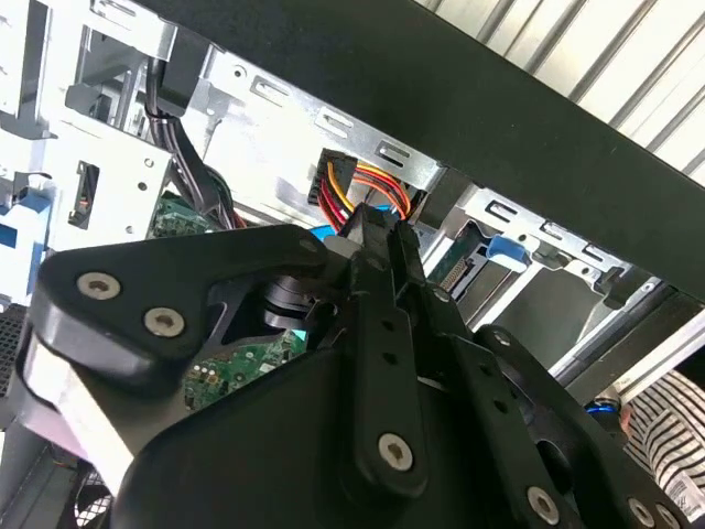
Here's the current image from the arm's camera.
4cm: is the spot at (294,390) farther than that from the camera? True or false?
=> true
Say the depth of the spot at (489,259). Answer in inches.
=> 7.1
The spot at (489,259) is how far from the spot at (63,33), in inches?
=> 6.6
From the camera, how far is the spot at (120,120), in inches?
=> 7.6
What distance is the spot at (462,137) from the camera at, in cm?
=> 13.9
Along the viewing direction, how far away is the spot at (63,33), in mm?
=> 132
